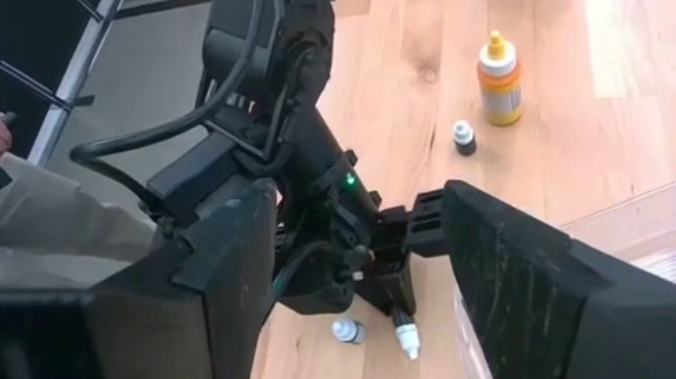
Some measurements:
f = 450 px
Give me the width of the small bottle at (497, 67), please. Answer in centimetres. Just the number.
3.2
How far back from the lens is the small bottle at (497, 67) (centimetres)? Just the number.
35.7
